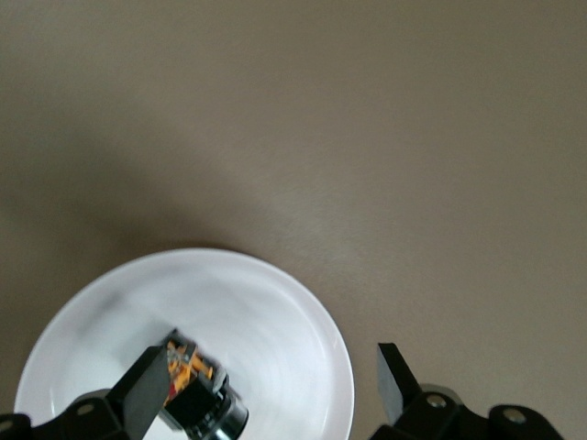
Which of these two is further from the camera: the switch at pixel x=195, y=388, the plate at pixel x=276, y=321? the plate
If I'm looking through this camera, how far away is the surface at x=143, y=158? 0.205 metres
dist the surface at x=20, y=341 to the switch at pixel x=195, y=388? 0.105 metres
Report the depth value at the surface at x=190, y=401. 0.182 metres
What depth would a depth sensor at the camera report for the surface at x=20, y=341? 0.197 metres
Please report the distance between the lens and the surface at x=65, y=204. 0.199 metres
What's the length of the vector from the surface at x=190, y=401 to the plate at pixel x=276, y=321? 0.063 metres
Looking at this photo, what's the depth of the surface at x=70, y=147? 0.198 metres
